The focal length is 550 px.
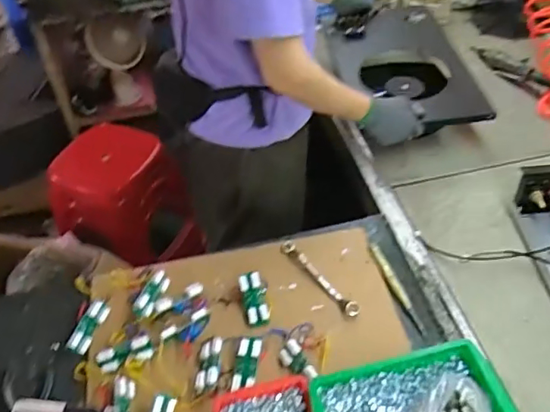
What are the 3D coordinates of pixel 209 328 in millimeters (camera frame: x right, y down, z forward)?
(-104, 195, 872)

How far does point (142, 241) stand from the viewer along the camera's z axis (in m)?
1.704

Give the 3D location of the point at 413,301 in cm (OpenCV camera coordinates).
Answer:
(22.6, 15.7, 89.7)

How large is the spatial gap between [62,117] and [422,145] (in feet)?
4.740

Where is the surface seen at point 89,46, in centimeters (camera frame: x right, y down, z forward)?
(-66.6, -57.4, 197.1)

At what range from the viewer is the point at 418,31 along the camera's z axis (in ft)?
4.333

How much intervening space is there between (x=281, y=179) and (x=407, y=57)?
42.5 cm

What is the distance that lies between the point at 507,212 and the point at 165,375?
0.677m

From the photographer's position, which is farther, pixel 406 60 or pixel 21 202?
pixel 21 202

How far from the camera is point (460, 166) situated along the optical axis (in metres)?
1.148

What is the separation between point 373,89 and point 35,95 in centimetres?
148.6

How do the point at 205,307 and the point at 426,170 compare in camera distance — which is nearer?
the point at 205,307

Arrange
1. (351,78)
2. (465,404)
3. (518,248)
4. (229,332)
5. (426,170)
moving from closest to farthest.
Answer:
1. (465,404)
2. (229,332)
3. (518,248)
4. (426,170)
5. (351,78)

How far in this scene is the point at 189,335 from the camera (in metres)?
0.856

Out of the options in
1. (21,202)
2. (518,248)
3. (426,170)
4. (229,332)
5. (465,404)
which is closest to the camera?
(465,404)

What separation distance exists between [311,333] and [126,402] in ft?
0.950

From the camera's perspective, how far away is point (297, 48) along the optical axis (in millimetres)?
953

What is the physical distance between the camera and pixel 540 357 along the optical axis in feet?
2.725

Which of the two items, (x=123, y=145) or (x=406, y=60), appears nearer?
(x=406, y=60)

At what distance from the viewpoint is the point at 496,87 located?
4.366 ft

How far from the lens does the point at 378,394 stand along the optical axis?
74.5 centimetres

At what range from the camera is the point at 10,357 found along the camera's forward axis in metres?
0.843

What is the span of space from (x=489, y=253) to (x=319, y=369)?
376 millimetres
